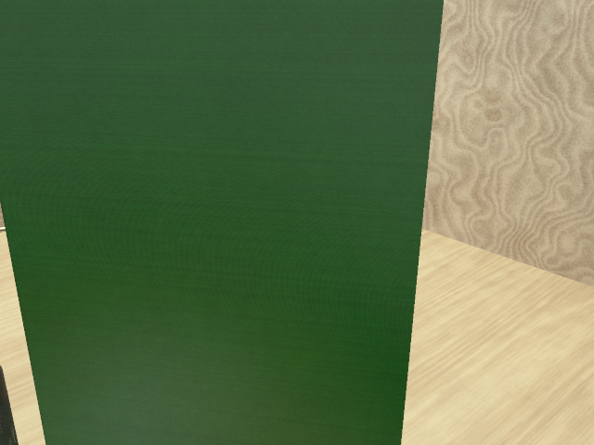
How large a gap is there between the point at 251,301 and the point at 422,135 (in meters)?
0.119

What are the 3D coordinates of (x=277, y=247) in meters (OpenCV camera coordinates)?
(-0.010, 0.012, 0.288)

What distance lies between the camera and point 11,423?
53.2 cm

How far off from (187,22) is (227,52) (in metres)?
0.021

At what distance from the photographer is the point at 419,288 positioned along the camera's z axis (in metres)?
0.971

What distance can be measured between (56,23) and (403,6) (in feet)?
0.507

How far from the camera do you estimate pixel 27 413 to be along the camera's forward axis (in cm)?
67.0

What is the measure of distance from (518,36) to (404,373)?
82.7cm

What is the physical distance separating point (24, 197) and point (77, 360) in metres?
0.100

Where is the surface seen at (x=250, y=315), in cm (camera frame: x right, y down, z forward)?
(-2.4, 4.8, 30.5)

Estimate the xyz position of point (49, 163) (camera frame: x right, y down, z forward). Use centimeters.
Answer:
(-12.4, -3.0, 29.0)

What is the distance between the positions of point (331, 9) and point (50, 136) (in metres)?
0.149

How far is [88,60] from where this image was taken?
0.268 meters

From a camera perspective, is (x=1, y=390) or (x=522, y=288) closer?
(x=1, y=390)

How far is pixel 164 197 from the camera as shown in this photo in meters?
0.287

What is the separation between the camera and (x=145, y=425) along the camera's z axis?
0.344 meters

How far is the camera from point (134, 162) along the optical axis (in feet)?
0.928

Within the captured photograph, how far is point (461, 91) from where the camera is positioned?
1.070 m

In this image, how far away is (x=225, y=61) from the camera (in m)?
0.258
